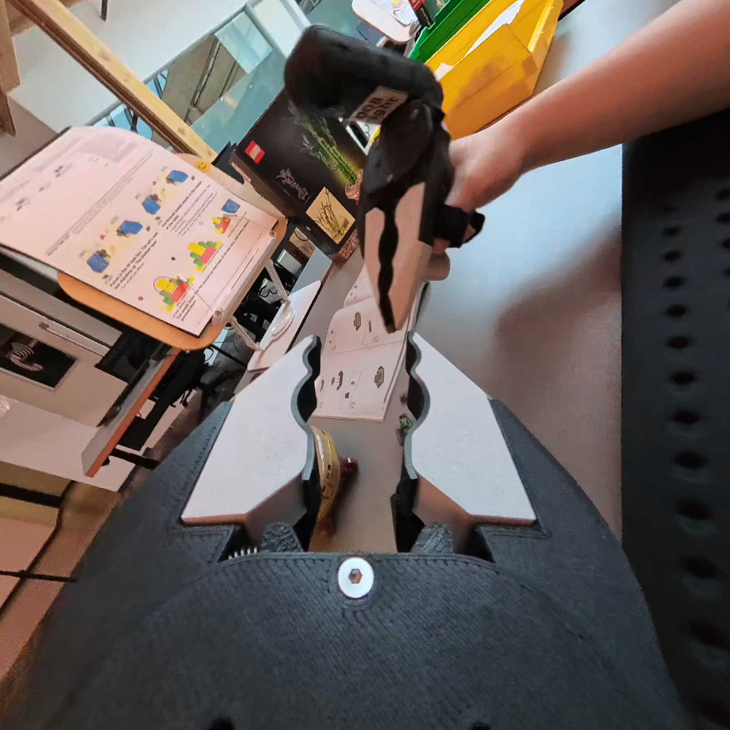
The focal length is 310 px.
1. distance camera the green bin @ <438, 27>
about 0.662 m
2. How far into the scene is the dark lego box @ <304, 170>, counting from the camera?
about 0.561 m
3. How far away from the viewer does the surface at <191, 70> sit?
about 4.222 m
